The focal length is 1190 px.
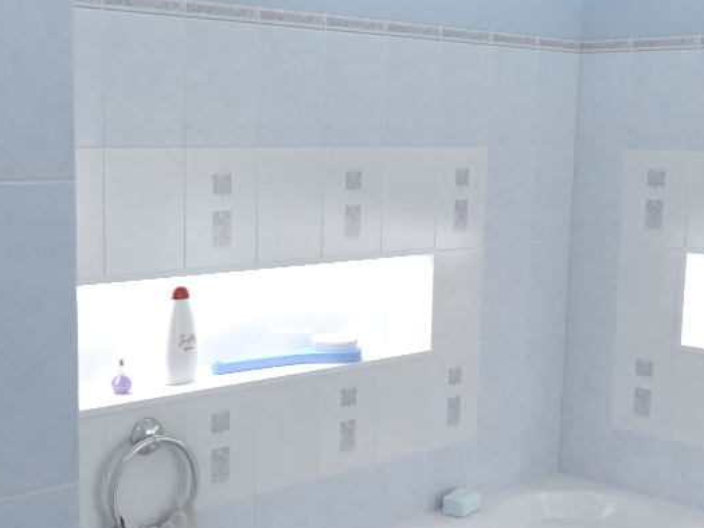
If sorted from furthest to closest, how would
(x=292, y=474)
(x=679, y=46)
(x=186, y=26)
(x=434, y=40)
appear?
(x=679, y=46)
(x=434, y=40)
(x=292, y=474)
(x=186, y=26)

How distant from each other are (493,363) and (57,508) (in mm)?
2997

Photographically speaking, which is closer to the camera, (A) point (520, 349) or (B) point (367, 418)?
(B) point (367, 418)

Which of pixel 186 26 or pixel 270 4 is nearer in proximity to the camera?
pixel 186 26

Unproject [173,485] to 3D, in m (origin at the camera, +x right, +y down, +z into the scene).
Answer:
(-0.49, 0.60, 3.21)

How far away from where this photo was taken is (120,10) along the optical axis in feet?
9.70

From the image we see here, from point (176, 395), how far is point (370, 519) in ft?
3.05

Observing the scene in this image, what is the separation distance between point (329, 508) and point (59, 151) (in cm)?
257

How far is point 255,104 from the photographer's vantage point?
329cm

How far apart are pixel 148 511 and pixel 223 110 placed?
110cm

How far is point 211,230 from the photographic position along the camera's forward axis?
3.22 m

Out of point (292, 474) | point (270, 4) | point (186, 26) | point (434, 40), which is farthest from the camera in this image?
point (434, 40)

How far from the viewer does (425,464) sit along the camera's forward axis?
3.96 meters

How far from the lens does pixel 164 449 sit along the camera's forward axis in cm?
318

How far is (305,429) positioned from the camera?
11.6ft

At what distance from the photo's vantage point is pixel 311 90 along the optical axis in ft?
11.3

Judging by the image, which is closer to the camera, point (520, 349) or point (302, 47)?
point (302, 47)

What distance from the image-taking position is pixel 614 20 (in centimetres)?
424

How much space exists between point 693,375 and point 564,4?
136 centimetres

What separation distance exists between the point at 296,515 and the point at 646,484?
1.40m

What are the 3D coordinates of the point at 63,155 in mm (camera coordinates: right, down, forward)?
(-304, -115, 1251)

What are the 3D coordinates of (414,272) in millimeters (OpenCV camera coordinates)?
(205, 27, 3942)

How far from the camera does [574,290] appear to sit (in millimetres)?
4424
